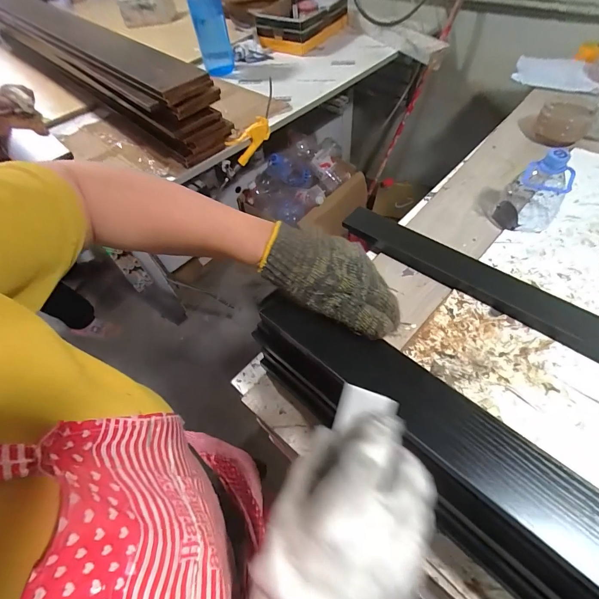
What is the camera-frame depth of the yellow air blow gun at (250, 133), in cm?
88.4
